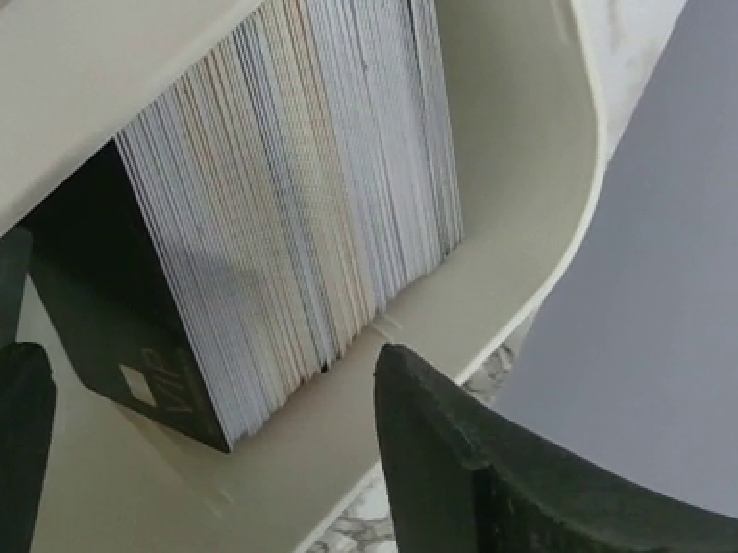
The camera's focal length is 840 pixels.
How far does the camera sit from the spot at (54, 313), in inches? 7.5 inches
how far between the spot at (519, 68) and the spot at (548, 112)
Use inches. 0.5 inches
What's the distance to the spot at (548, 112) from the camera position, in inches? 7.3 inches
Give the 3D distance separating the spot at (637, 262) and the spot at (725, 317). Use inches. 1.6 inches
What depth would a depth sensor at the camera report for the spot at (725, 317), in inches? 13.2 inches
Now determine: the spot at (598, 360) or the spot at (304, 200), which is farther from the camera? the spot at (598, 360)
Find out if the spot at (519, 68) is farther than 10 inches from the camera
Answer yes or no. no
